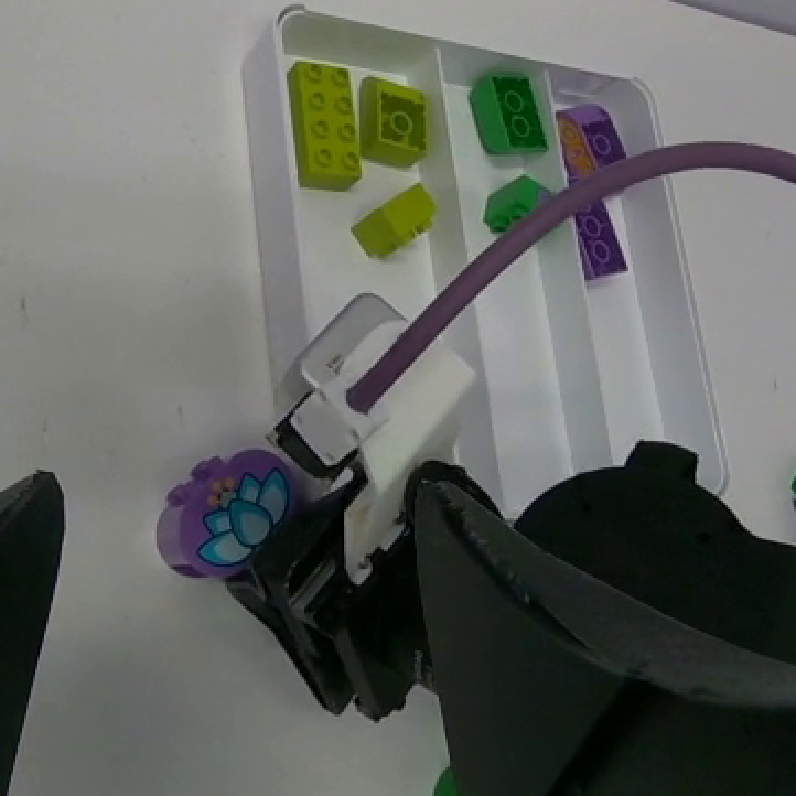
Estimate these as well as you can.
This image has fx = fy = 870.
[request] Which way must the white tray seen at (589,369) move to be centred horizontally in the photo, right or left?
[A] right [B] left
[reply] [B] left
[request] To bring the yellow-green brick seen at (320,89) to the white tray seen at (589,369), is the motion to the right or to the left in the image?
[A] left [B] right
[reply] [B] right
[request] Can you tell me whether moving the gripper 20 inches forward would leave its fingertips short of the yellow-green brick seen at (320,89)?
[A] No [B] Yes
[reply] [A] No
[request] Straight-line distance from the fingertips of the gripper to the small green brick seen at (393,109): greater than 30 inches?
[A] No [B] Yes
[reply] [A] No
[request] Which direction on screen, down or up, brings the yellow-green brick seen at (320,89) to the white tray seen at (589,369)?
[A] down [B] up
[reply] [A] down
